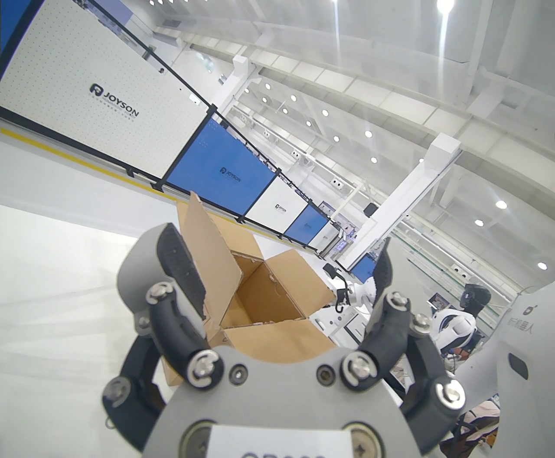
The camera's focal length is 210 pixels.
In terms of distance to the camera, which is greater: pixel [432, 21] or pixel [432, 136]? Pixel [432, 136].
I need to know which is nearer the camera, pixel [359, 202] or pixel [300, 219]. Pixel [300, 219].
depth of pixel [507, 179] About 6.37 metres.
